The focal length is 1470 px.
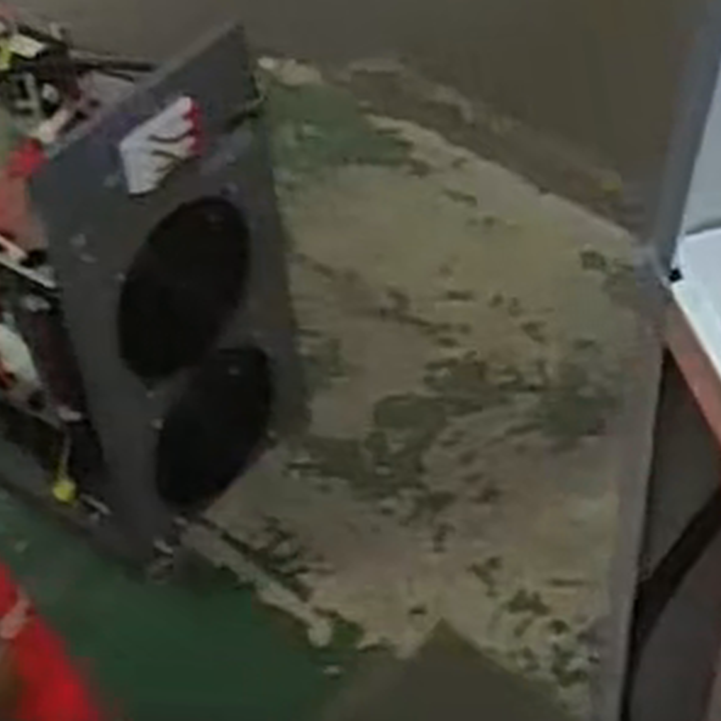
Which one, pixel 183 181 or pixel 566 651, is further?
pixel 566 651

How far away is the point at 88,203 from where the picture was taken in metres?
1.388

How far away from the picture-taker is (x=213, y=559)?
5.678 ft

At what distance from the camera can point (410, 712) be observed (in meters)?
1.640

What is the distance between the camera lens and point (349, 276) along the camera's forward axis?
2.180 meters

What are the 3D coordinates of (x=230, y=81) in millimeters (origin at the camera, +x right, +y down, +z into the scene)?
(-124, -266, 1402)

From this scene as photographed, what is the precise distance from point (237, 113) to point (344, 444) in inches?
23.84

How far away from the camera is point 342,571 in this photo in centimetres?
172.8

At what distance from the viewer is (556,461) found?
6.118ft

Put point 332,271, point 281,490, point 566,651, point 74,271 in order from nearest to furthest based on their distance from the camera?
point 74,271 < point 566,651 < point 281,490 < point 332,271

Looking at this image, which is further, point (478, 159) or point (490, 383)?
point (478, 159)

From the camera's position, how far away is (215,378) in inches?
64.89

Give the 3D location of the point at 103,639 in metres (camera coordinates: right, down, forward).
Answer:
(-0.297, 0.322, 1.697)

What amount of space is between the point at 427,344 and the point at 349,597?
1.377ft

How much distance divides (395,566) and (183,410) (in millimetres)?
308

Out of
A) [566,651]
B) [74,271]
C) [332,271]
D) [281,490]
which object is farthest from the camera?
[332,271]

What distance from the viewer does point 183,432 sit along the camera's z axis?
168.8 cm

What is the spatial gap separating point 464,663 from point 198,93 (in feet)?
2.292

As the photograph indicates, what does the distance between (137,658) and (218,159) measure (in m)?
0.616

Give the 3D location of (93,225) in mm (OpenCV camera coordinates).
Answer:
(-250, -127, 1376)

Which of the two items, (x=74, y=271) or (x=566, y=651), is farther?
(x=566, y=651)

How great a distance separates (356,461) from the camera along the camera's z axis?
1851 mm

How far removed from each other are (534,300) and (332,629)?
64.3 cm
